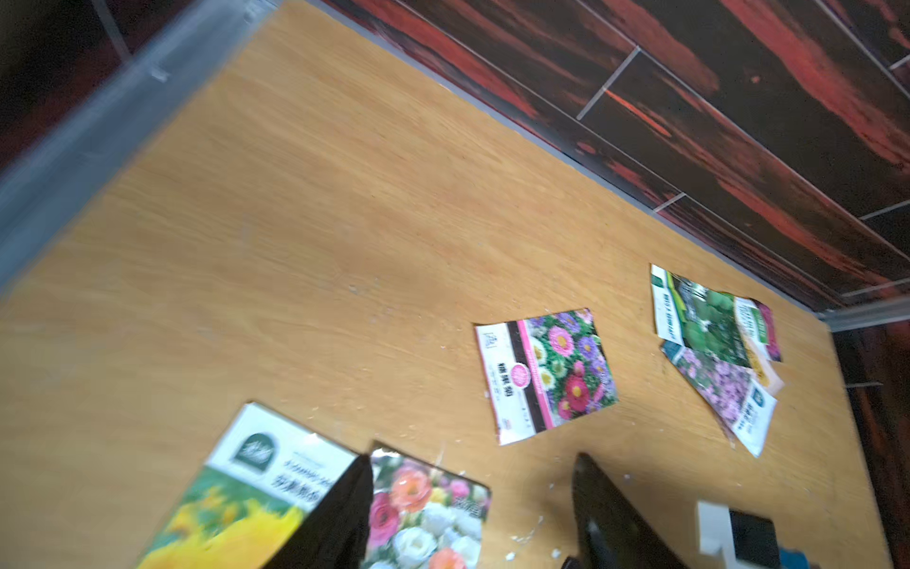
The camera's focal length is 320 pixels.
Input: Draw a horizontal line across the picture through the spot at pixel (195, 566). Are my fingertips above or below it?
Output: above
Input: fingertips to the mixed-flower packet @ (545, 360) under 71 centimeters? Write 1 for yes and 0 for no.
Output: 1
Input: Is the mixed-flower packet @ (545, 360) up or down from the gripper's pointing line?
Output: down
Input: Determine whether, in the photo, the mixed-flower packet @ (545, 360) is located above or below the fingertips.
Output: above
